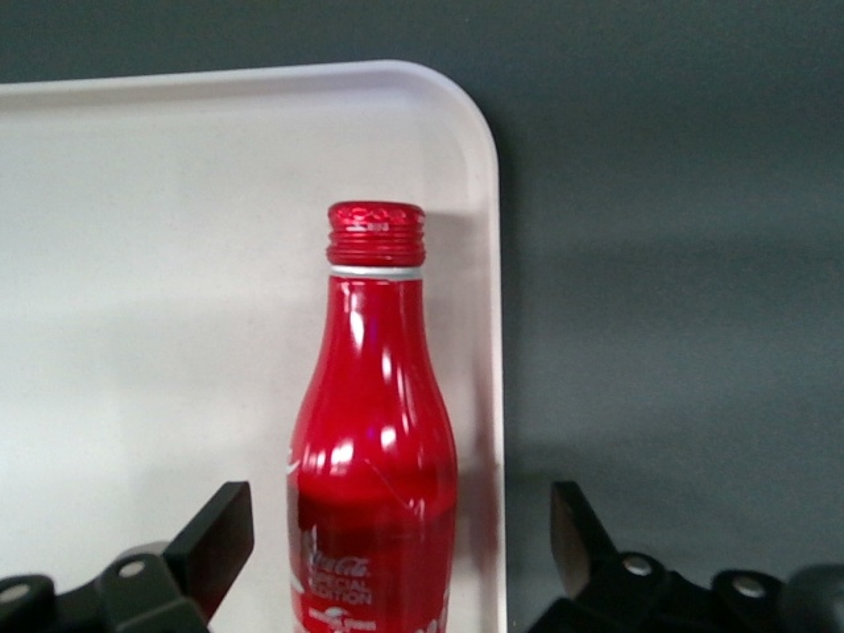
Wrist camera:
Robot, how far up or down in your own frame do you need to shift to line up with the coke bottle (inches)? Number only. Positive means up. +0.8
In the gripper frame, where vertically is the tray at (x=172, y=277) compared with the gripper's line of pointing (inches)? Number only. Count up as positive. +2.5
Give the depth of the coke bottle relative to the camera. In inches, please. Number only. 5.4
